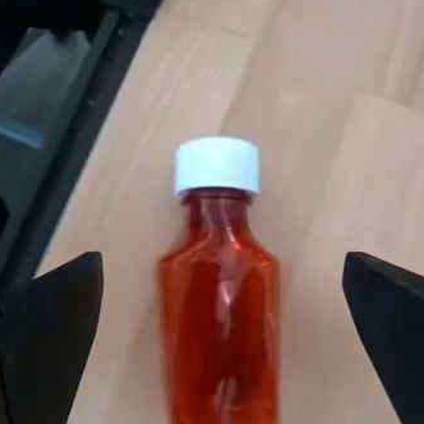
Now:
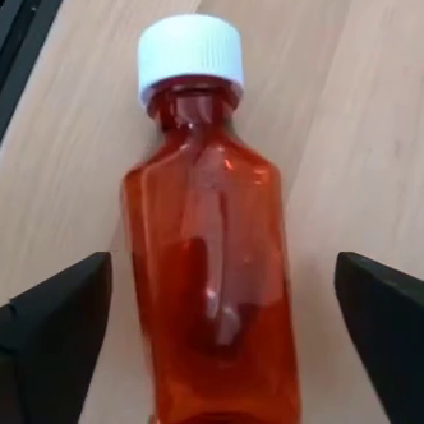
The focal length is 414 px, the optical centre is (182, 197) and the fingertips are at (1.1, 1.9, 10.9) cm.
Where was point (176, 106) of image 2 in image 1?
[204, 211]
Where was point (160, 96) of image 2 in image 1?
[190, 200]
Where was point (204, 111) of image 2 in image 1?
[224, 213]
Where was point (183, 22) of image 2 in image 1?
[211, 144]
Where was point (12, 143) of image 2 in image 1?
[68, 217]
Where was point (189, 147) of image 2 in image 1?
[210, 242]
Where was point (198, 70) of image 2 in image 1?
[221, 184]
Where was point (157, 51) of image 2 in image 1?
[190, 165]
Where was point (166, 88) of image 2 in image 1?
[196, 193]
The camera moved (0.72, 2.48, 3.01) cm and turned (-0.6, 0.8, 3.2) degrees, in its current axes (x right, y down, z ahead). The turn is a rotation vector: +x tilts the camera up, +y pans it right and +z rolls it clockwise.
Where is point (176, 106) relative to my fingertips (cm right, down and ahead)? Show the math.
In image 1: (204, 211)
Lens distortion: small
Corrected for the turn = (204, 211) rotated by (0.6, -0.8, -3.2) degrees = (199, 206)
Shift in y = 206 - 106 = 100 px
Pixels from centre = 206 - 197 = 9 px
Depth = (focal length * move down - pixels from centre * move ahead) / shift = (414 * 2.48 - 9 * 3.01) / 100 = (1026.72 - 27.09) / 100 = 999.63 / 100 = 10.0 cm
Right of the camera = (x - centre x) * depth / focal length = (176 - 182) * 10.0 / 414 = -0.1 cm
Down from the camera = (y - centre y) * depth / focal length = (106 - 197) * 10.0 / 414 = -2.2 cm
From the fingertips = (right, down, depth) - fingertips = (-0.1, -2.2, 10.0) - (1.1, 1.9, 10.9) = (-1.2, -4.1, -0.9) cm
Would the fingertips close on that exact spot? no
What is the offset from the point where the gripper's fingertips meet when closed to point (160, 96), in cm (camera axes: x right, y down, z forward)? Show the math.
In image 1: (190, 200)
Lens distortion: small
Corrected for the turn = (190, 200) rotated by (0.6, -0.8, -3.2) degrees = (184, 195)
Shift in y = 195 - 96 = 99 px
Pixels from centre = 195 - 197 = -2 px
Depth = (focal length * move down - pixels from centre * move ahead) / shift = (414 * 2.48 - (-2) * 3.01) / 99 = (1026.72 - (-6.02)) / 99 = 1032.74 / 99 = 10.4 cm
Right of the camera = (x - centre x) * depth / focal length = (160 - 182) * 10.4 / 414 = -0.6 cm
Down from the camera = (y - centre y) * depth / focal length = (96 - 197) * 10.4 / 414 = -2.5 cm
From the fingertips = (right, down, depth) - fingertips = (-0.6, -2.5, 10.4) - (1.1, 1.9, 10.9) = (-1.7, -4.4, -0.5) cm
Would the fingertips close on that exact spot? no
